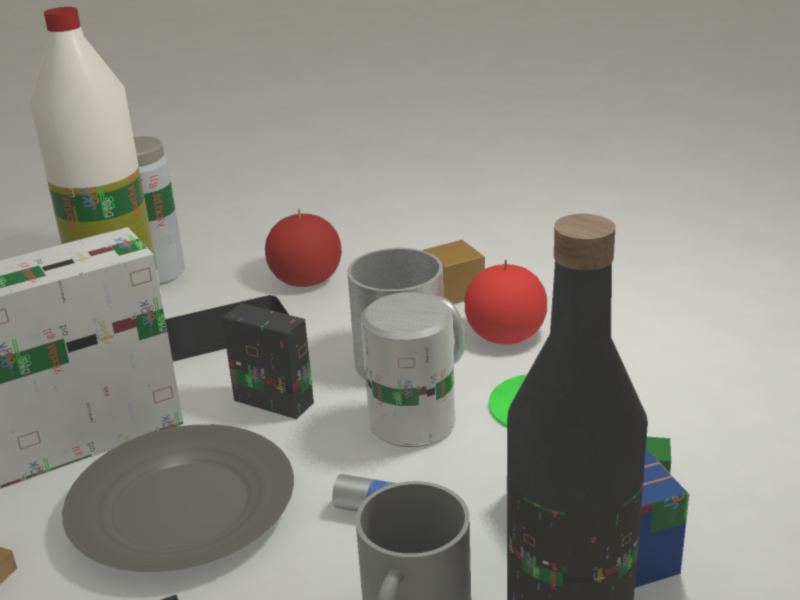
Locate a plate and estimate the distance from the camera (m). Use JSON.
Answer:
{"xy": [178, 498], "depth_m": 0.813}

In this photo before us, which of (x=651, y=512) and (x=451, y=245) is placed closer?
(x=651, y=512)

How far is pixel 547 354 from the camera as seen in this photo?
1.791 feet

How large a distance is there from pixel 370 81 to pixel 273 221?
571 millimetres

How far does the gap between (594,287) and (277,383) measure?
436mm

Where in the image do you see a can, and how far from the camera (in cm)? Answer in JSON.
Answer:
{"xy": [409, 368], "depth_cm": 82.1}

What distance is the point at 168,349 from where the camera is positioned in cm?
87.0

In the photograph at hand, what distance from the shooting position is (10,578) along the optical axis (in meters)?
0.749

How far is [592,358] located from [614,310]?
0.525m

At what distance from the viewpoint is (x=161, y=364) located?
0.872 metres

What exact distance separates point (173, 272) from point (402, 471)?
427mm

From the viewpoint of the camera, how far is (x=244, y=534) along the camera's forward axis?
2.490 ft

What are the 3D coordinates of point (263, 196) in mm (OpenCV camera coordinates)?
(-176, -134, 1348)

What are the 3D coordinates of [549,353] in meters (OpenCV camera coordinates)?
(0.078, 0.028, 0.545)

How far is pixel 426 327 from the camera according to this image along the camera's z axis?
2.677ft

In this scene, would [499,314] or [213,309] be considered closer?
[499,314]

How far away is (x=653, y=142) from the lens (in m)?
1.452

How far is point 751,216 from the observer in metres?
1.225

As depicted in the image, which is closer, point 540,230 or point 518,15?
point 540,230
